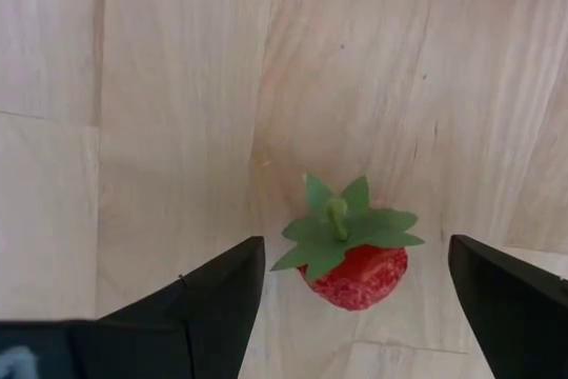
Query: How far should you strafe to line up with the small strawberry?
Result: It comes to 0.3 centimeters left.
